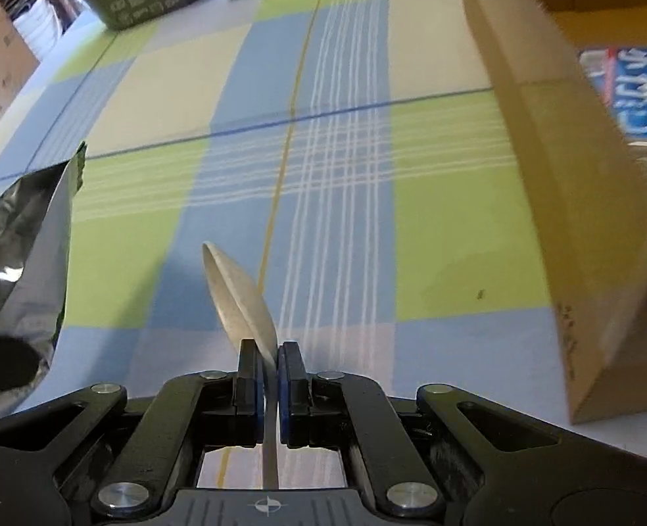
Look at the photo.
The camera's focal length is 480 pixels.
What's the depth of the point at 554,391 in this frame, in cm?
Depth: 19.7 cm.

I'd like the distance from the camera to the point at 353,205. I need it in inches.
I'd say 11.5 in.

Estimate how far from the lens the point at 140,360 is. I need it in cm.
Approximately 26.3 cm.

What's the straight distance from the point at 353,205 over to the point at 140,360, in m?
roughly 0.153 m

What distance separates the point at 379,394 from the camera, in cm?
8.9 cm.

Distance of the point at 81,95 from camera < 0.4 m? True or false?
false

